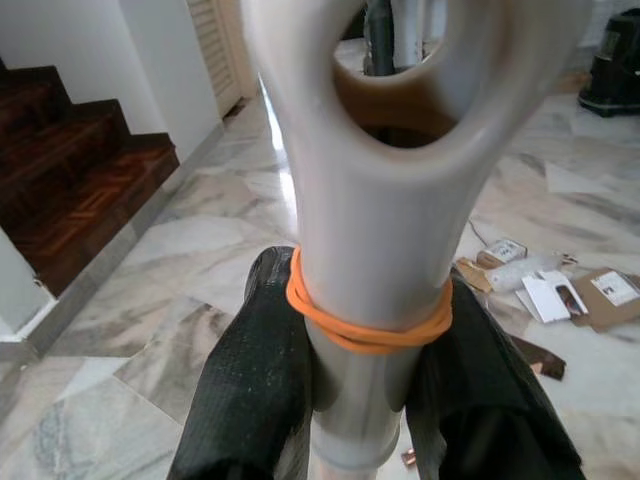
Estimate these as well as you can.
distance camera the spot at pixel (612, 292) About 101.7 cm from the camera.
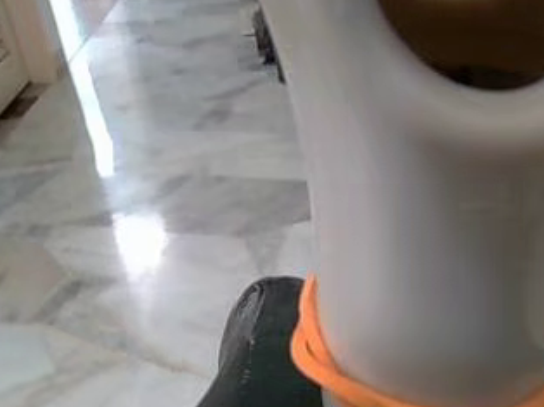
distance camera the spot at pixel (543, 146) About 5.5 cm from the camera.
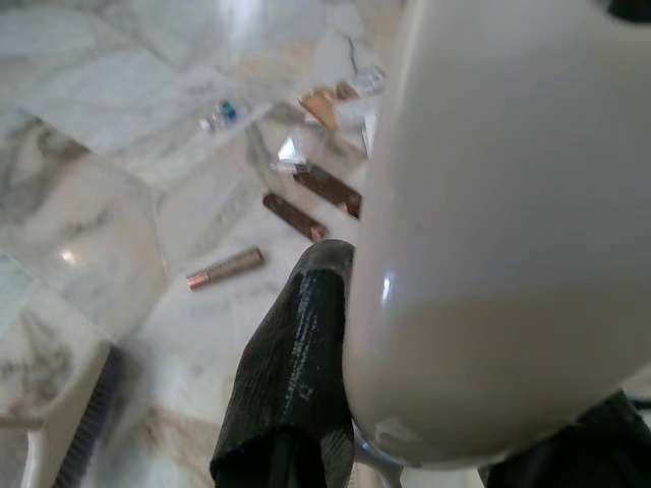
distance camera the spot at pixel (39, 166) About 103.5 cm from the camera.
